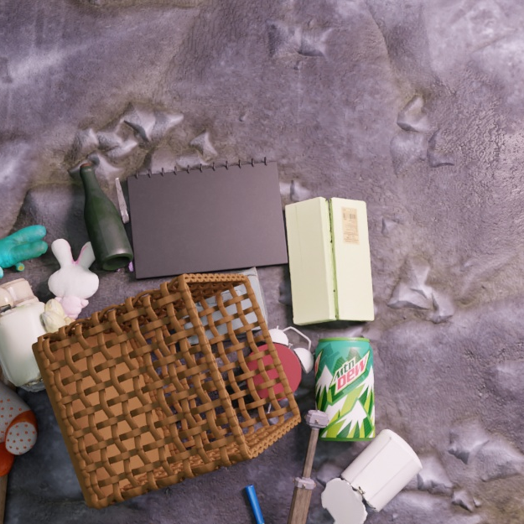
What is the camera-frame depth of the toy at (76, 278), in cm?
115.5
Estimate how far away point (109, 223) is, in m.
1.13
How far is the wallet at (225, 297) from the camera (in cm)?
114.2
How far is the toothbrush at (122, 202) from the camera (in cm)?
109.6
